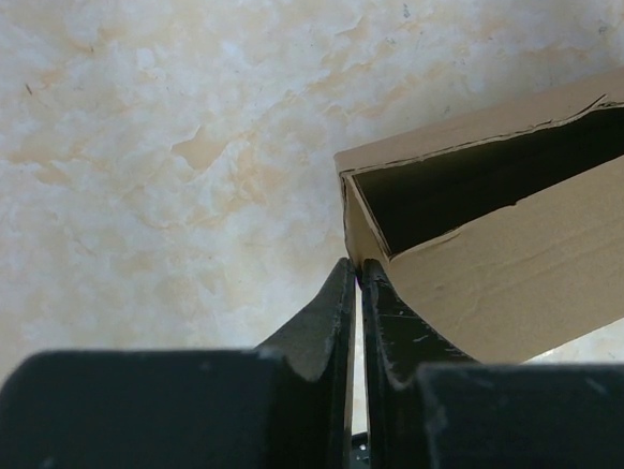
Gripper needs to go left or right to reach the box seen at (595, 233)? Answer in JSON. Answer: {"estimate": "right"}
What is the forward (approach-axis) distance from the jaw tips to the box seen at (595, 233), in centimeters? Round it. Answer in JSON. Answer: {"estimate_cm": 3}
